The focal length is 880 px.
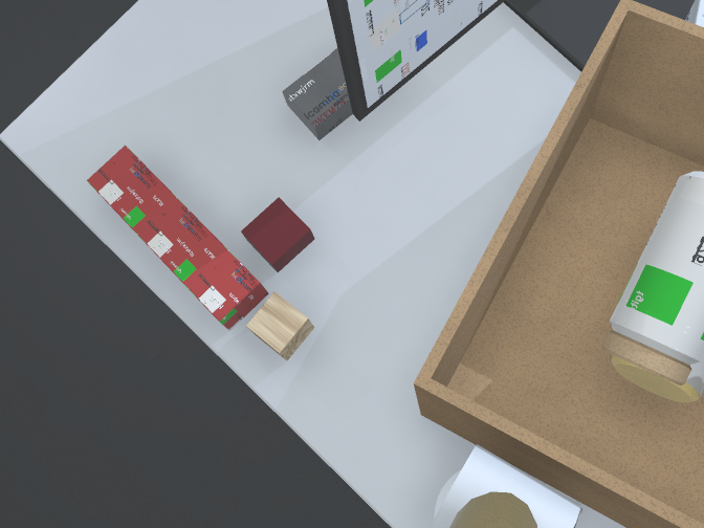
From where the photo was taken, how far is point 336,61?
2.535ft

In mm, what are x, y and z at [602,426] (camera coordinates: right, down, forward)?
(194, 126, 689)

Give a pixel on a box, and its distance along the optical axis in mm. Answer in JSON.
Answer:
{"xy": [178, 238], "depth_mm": 731}

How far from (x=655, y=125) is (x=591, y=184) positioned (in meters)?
0.068

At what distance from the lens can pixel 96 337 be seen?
1571 mm

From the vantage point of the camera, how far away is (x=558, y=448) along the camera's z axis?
1.727 ft

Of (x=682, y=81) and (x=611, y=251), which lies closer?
(x=682, y=81)

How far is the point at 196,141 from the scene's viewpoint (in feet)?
2.616

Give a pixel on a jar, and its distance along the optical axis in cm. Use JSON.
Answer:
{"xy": [687, 275], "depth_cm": 57.7}

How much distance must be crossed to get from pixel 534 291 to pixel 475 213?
8.4 cm

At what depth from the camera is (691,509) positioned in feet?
2.184

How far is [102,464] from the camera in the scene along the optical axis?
4.938 ft

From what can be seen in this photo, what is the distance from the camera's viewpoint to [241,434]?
4.907 feet

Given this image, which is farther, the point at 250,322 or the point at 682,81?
the point at 250,322

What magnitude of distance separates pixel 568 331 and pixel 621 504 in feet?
0.608

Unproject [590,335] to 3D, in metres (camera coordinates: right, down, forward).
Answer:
(0.190, 0.057, 0.709)

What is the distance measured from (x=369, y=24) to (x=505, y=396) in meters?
0.314

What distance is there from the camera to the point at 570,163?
0.751 m

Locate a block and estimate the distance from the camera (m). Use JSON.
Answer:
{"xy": [278, 235], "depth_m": 0.736}
